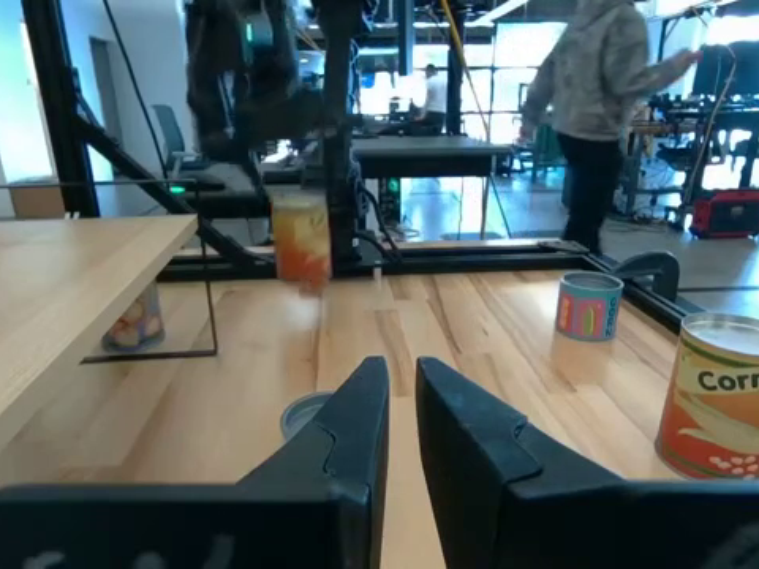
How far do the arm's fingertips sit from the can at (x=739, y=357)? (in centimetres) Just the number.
29.9
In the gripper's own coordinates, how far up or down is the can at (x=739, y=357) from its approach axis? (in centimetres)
9.4 down
